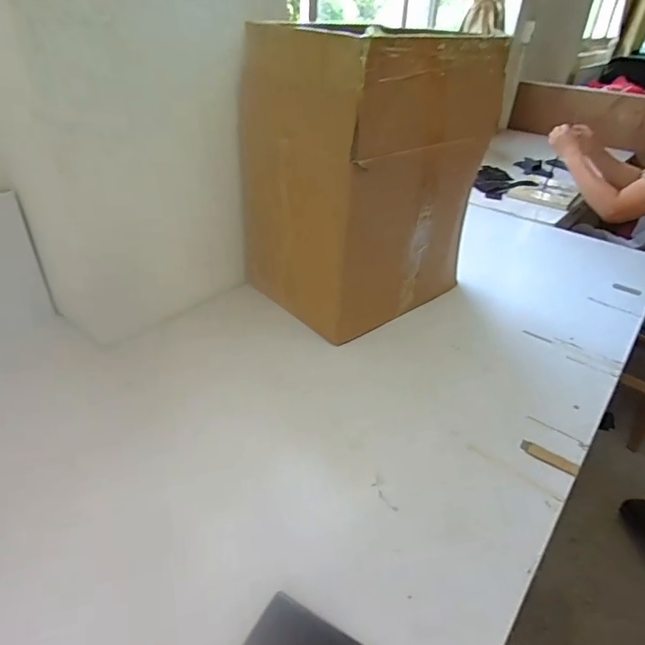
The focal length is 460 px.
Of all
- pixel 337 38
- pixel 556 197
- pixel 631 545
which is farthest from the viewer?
pixel 556 197

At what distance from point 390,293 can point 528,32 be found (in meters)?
2.010

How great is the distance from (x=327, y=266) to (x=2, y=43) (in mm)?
572

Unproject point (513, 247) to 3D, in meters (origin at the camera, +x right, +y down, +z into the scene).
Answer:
(0.514, -0.201, 1.241)

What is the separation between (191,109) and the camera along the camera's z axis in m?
0.772

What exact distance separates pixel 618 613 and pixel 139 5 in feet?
5.406

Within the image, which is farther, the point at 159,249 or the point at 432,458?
the point at 159,249

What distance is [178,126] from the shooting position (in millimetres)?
771

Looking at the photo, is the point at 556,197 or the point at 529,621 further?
the point at 556,197

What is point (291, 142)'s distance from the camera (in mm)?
719

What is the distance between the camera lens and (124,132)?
28.18 inches

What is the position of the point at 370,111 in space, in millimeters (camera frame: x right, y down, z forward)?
(65, -284, 622)

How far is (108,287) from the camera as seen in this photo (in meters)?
0.789

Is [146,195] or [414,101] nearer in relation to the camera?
[414,101]

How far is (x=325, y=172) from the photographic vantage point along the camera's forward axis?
0.687 metres

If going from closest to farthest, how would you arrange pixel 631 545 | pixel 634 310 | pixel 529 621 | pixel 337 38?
pixel 337 38
pixel 634 310
pixel 529 621
pixel 631 545

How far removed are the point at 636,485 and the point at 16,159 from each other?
6.400 ft

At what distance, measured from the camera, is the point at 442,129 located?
0.742 meters

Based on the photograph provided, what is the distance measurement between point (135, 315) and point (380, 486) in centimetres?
51.9

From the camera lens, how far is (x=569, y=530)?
137.0cm

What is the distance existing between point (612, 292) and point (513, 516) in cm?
70.3

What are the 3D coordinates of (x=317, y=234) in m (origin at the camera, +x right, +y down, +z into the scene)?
(-0.007, -0.140, 0.741)

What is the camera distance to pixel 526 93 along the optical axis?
231.2cm
